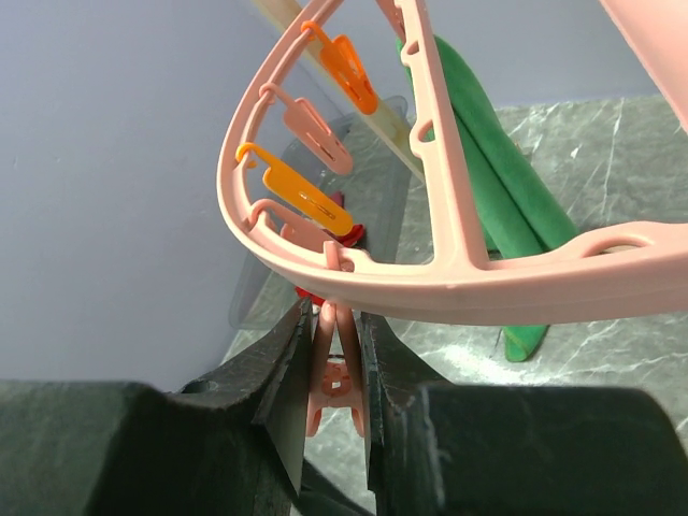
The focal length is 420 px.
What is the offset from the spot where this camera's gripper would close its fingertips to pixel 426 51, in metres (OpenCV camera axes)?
(0.033, -0.093, 0.004)

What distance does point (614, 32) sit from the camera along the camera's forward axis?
49.6cm

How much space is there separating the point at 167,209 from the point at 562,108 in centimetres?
67.5

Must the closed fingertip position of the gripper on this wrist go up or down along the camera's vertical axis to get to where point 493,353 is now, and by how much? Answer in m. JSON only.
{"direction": "down", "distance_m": 0.099}

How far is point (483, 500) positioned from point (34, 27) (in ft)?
2.67

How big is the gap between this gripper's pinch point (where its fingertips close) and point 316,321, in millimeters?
21

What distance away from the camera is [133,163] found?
2.352 ft

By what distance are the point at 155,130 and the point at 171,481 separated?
2.628 ft

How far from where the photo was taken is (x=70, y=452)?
30 millimetres

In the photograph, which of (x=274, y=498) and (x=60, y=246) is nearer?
(x=274, y=498)

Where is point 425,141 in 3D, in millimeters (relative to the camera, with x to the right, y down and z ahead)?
(22, -35, 127)

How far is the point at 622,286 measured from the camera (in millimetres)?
81

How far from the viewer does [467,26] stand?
593 mm

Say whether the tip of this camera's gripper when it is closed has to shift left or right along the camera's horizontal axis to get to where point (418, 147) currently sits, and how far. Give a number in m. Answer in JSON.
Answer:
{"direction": "right", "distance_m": 0.025}

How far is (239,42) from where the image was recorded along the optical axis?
0.80 m

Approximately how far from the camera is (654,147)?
0.50m

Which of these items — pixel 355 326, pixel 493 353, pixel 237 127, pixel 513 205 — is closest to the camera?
pixel 355 326

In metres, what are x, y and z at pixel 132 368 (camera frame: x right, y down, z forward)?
(-0.405, 0.208, 0.773)

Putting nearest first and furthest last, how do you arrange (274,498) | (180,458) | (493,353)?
(180,458) < (274,498) < (493,353)

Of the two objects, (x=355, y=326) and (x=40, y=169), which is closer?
(x=355, y=326)

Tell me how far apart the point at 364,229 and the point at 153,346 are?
455 millimetres

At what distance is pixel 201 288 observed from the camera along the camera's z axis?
83.3cm

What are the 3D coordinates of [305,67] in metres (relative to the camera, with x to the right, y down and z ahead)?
(-0.099, -0.406, 0.904)

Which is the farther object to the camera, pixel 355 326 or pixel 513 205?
pixel 513 205

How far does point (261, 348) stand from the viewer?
0.10 metres

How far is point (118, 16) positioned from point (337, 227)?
0.66 metres

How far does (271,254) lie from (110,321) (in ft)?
2.39
